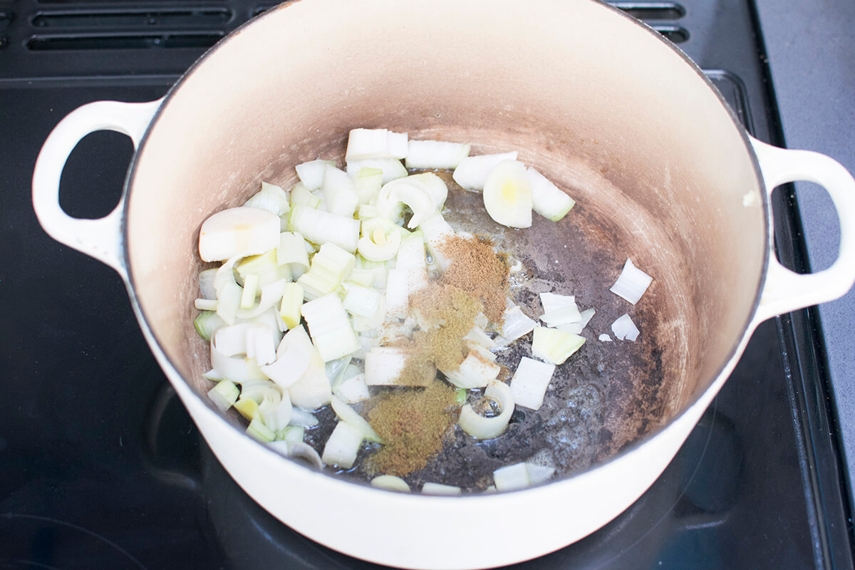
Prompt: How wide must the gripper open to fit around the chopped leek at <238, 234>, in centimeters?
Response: 2.0 cm

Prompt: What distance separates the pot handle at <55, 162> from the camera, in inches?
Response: 12.5 in

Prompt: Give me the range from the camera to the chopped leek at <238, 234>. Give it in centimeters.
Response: 38.5 cm

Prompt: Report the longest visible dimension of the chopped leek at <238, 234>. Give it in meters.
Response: 0.033 m

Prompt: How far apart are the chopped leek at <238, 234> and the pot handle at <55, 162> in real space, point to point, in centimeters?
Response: 8.4 cm

